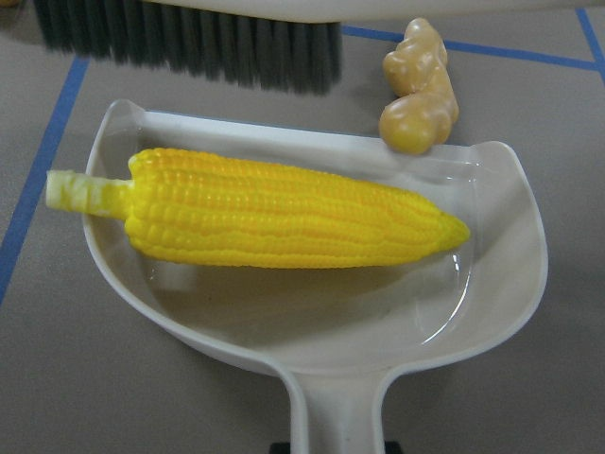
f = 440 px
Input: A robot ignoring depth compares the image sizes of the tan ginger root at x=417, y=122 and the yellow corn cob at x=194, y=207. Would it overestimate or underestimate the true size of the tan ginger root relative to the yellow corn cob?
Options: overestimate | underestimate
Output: underestimate
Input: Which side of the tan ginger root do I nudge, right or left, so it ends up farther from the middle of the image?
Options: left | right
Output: left
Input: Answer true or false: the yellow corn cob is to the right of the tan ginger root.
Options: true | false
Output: false
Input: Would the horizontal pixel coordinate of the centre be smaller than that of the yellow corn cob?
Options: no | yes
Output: no
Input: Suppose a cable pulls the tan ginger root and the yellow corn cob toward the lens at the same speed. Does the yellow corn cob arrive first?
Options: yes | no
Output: yes
